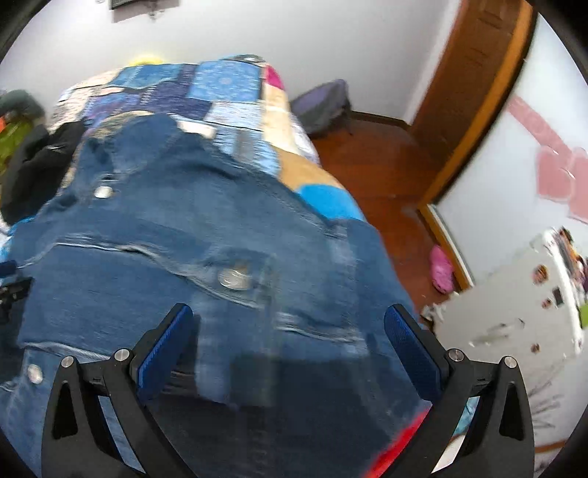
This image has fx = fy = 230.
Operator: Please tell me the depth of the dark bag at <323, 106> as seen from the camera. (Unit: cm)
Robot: 115
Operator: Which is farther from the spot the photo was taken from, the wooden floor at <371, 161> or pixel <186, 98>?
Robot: wooden floor at <371, 161>
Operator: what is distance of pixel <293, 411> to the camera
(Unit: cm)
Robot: 11
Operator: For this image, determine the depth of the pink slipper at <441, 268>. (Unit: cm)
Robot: 85
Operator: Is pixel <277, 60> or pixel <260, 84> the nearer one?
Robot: pixel <260, 84>
